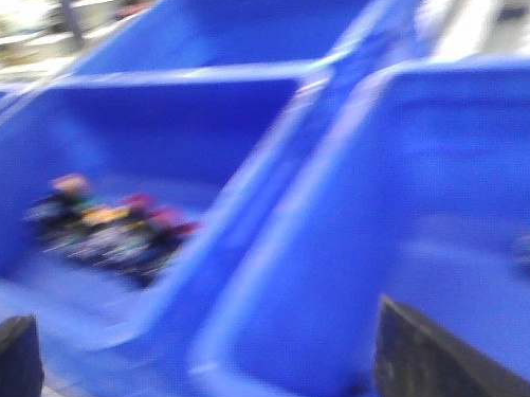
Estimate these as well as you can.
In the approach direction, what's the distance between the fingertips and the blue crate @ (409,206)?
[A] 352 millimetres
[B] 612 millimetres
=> A
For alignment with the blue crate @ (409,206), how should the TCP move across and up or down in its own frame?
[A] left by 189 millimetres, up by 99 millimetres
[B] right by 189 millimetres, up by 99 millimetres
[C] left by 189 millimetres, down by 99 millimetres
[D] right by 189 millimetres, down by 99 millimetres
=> D
